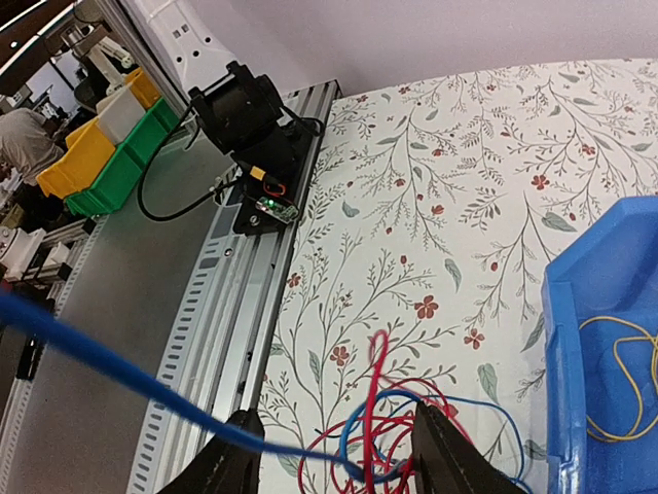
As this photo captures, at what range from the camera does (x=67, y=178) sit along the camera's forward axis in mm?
505

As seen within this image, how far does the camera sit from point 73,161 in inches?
19.34

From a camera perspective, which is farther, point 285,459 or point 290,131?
point 290,131

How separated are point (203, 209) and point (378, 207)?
10.07 inches

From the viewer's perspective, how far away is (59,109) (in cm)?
280.4

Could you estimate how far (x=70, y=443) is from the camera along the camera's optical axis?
1.013 feet

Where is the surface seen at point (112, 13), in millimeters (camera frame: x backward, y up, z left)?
(-432, 398, 375)

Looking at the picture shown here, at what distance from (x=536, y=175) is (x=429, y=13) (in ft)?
1.02

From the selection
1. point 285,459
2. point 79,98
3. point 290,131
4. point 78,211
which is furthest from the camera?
point 79,98

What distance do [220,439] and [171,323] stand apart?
1.065 feet

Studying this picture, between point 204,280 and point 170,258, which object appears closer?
point 204,280

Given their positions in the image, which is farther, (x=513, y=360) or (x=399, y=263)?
(x=399, y=263)

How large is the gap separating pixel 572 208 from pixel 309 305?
250mm

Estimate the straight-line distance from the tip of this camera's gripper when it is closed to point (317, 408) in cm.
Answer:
17.0

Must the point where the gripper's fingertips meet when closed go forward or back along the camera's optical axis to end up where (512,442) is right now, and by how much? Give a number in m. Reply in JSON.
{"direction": "forward", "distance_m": 0.086}

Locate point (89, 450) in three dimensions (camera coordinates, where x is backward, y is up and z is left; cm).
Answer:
(-29.3, -23.9, 28.0)

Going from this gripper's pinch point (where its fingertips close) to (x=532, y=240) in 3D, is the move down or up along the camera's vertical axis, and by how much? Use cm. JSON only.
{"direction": "up", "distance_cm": 5.6}

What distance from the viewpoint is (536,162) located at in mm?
300

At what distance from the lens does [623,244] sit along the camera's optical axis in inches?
5.45

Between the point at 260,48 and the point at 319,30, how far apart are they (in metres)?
0.11

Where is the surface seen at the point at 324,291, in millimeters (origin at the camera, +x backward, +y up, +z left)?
(-309, -41, 5)

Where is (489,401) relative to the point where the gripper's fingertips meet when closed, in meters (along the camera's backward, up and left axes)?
(-0.109, -0.053, -0.106)

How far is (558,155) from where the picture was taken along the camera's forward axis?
29.2cm

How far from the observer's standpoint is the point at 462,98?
40.0 centimetres

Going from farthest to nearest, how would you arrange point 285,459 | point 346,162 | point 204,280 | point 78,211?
point 78,211, point 346,162, point 204,280, point 285,459

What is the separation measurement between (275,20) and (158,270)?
0.42 m

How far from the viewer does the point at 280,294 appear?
0.33 meters
